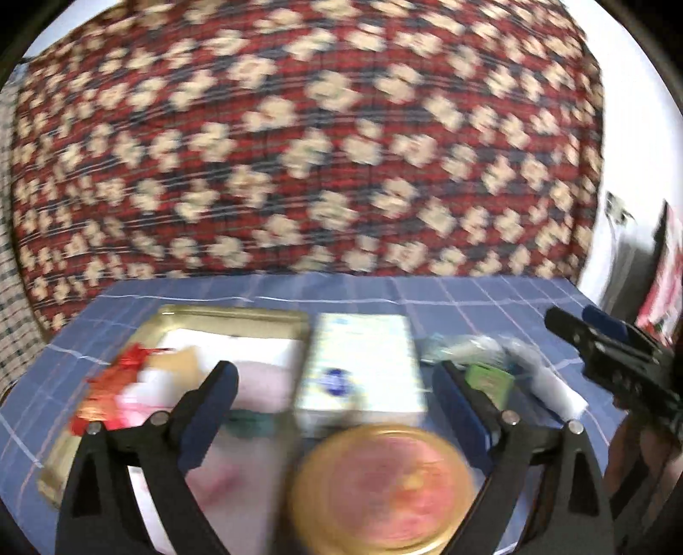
The offset in depth of the gold tin tray @ [239, 314] relative to the pale box @ [361, 367] is 9 cm.
The depth of the red-and-white soft toy @ [146, 390] is 14 cm.
The actual distance between the pale box @ [361, 367] and the gold tin tray @ [239, 314] is close to 16 cm.
How much farther the spot at [210, 323] is than the round gold-rimmed pink lid @ [384, 487] from the camera: 18 cm.
The distance from the camera to the spot at [388, 382] is 19 cm.
Between the spot at [223, 351] and the spot at [216, 181], the lens is nearest to the spot at [223, 351].
The spot at [270, 322] and the red-and-white soft toy @ [146, 390] sit about 17 cm from each other.
The range from the camera to the spot at [449, 310] is 39 cm.
